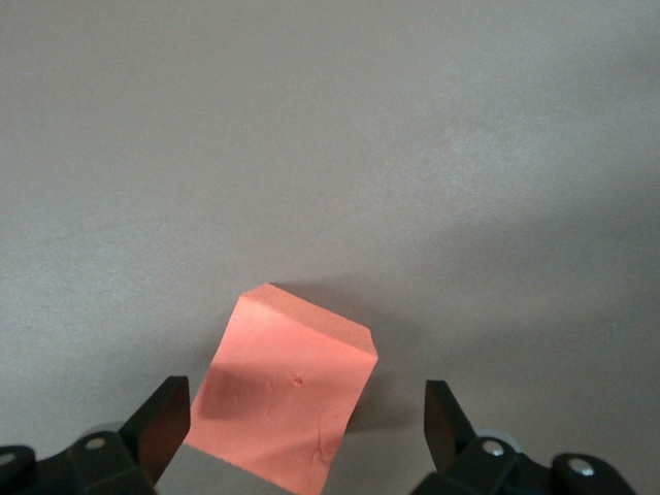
Which one is more in the foreground, the surface at x=342, y=98 or the surface at x=282, y=305?
=> the surface at x=282, y=305
Can you tell how far the surface at x=133, y=179 is from the camera? I need it in meters.
=> 0.211 m
Order the surface at x=107, y=347 and the surface at x=309, y=392 by distance to the camera: which is closest?
=> the surface at x=309, y=392
Give me the depth of the surface at x=253, y=130. I need it in meters.
=> 0.210 m
What depth does the camera see the surface at x=85, y=122 at? I need it in meters.
=> 0.213 m
